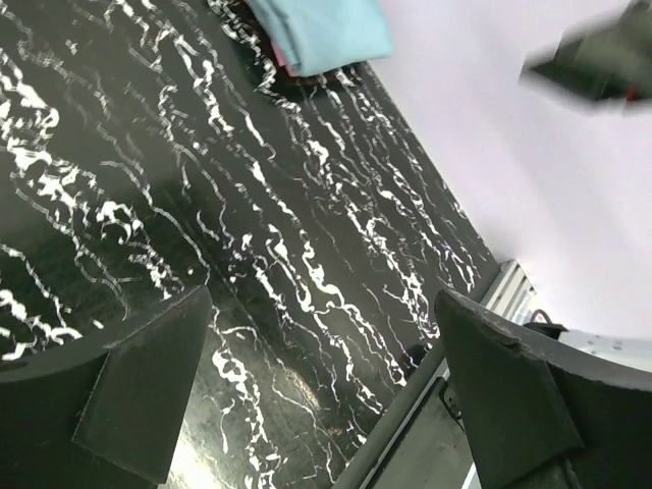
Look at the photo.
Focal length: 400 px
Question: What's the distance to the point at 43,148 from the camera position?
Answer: Approx. 38.4 cm.

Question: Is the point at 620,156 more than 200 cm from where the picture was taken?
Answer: No.

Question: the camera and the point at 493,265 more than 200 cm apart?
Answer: No.

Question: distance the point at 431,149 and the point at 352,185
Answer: Approx. 26.7 cm.

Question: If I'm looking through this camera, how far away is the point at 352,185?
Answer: Approx. 63.0 cm.

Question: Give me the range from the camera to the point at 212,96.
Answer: Approx. 52.7 cm.

